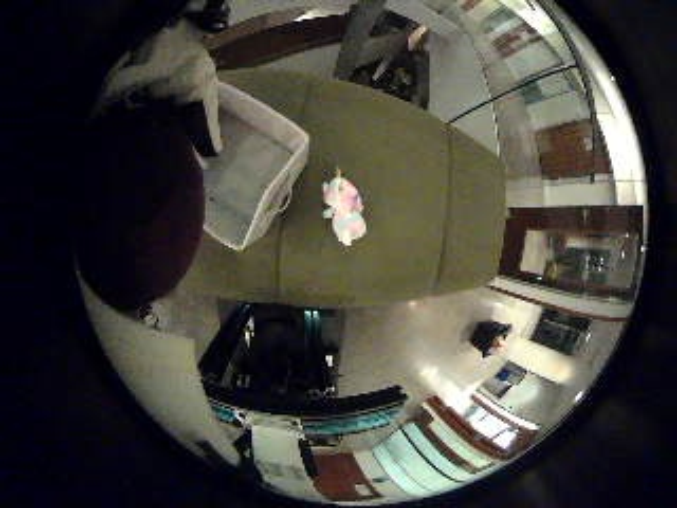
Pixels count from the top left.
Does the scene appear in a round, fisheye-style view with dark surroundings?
Yes, it does.
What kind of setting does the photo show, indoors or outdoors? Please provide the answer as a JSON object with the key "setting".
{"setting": "indoors"}
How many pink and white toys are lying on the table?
One toy
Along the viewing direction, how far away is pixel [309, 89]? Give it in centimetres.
It's 40.1 centimetres away.
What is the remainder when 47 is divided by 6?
The remainder when 47 is divided by 6 is 5.
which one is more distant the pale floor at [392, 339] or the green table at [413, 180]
The pale floor is further away.
